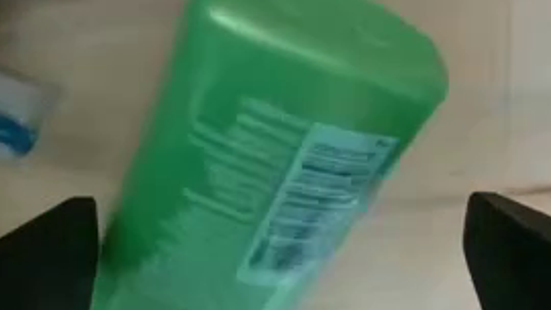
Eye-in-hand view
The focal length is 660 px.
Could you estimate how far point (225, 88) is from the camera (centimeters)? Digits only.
8.3
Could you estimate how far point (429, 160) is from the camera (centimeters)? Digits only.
12.5
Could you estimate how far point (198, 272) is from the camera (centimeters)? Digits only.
10.0
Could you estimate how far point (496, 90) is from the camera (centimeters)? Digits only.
11.6
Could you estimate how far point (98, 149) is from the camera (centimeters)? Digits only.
12.0
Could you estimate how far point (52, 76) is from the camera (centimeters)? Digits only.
11.0
